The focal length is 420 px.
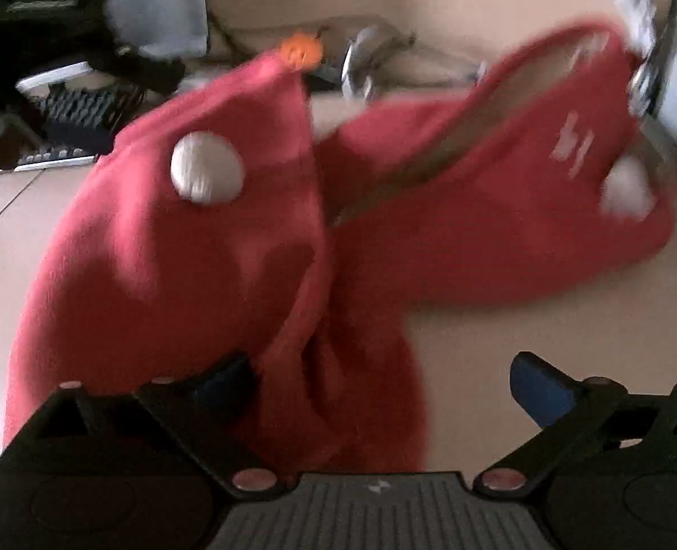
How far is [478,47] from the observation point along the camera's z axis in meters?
0.447

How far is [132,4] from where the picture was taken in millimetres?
380

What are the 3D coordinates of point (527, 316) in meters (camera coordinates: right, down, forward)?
(0.105, 0.024, 0.224)

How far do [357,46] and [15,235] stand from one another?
0.408 meters

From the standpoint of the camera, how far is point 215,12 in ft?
1.582

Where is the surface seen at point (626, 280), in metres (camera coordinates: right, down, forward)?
(0.184, 0.007, 0.232)

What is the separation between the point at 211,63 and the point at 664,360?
0.601 metres

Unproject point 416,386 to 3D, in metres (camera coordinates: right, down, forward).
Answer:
(0.036, 0.053, 0.199)

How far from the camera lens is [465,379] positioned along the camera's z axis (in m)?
0.201

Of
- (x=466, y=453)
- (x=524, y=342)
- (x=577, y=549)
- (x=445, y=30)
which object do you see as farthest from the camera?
(x=445, y=30)

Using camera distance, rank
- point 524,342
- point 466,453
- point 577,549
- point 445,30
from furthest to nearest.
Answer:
1. point 445,30
2. point 524,342
3. point 466,453
4. point 577,549

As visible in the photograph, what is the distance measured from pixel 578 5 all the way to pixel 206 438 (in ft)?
1.796

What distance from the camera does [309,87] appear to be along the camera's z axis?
0.482 meters

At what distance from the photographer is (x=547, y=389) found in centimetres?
9.4

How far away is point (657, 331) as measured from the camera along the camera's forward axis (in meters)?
0.201

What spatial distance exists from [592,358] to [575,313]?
32 mm

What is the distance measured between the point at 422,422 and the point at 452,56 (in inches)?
17.36

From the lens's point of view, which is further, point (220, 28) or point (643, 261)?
point (220, 28)

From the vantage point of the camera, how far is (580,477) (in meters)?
0.052

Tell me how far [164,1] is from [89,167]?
0.199 metres

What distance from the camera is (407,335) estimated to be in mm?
222

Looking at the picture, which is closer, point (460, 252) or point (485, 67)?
point (460, 252)

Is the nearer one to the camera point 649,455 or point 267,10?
point 649,455
